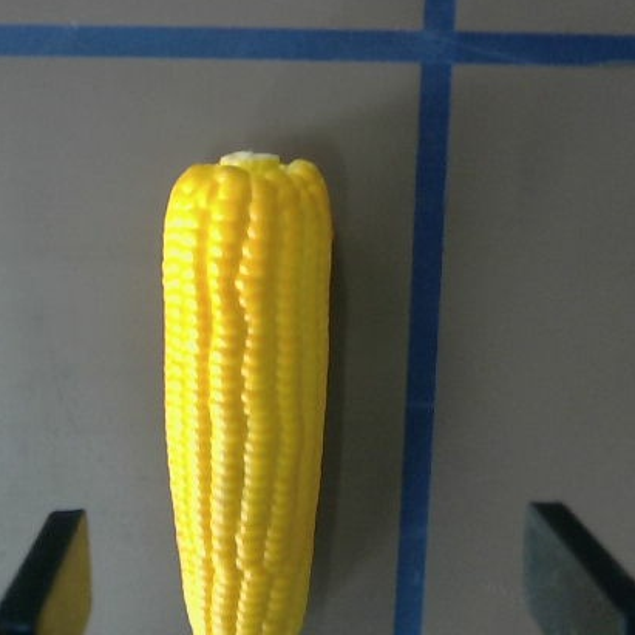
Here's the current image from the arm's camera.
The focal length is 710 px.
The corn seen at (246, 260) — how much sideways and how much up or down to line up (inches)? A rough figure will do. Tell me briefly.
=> Slide 0 inches to the left and 2 inches up.
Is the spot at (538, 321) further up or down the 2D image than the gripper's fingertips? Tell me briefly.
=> The spot at (538, 321) is further up in the 2D image.
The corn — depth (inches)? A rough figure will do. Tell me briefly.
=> 7 inches.
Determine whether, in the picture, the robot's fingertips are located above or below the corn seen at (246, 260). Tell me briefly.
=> The robot's fingertips appear below the corn seen at (246, 260) in the picture.
